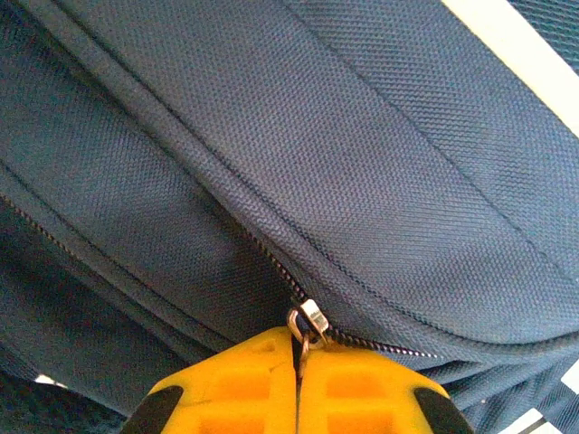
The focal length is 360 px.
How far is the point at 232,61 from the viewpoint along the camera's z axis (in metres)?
0.068

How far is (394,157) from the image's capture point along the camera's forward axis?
2.77 inches

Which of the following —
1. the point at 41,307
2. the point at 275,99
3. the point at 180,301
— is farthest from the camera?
the point at 41,307

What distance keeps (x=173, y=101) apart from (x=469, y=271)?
0.070 meters

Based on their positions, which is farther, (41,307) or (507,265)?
(41,307)

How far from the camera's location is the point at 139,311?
102 millimetres

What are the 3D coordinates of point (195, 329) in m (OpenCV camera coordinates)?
(-0.025, 0.030, 0.096)

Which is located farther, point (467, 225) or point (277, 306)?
point (277, 306)

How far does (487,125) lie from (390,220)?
26 mm

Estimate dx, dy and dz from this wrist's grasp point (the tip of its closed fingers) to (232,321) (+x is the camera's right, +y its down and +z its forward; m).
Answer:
(-0.016, -0.007, 0.001)

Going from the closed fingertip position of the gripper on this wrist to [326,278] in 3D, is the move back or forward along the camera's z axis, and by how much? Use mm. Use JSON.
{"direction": "back", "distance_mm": 20}

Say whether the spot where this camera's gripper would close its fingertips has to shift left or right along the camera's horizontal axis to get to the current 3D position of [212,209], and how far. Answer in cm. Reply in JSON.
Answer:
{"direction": "left", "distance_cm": 2.0}

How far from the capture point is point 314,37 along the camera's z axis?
6.8 centimetres

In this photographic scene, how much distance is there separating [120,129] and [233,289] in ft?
0.153

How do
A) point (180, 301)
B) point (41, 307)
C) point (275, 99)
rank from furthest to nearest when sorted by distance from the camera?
point (41, 307) → point (180, 301) → point (275, 99)

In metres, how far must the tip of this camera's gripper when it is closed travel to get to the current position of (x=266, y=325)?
0.009

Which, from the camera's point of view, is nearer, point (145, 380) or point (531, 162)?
point (531, 162)

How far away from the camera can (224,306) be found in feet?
0.306

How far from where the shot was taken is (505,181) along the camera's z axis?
0.072m

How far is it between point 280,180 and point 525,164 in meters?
0.049

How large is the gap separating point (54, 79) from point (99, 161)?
0.063 feet

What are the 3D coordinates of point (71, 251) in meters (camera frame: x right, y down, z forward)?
(-0.057, 0.009, 0.094)

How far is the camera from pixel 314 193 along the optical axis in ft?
0.234

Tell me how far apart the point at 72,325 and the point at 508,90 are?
13.6cm

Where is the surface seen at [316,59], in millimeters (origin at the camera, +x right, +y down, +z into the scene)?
(5, -31, 68)

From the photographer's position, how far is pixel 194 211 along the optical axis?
0.087 metres

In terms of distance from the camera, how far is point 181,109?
69mm
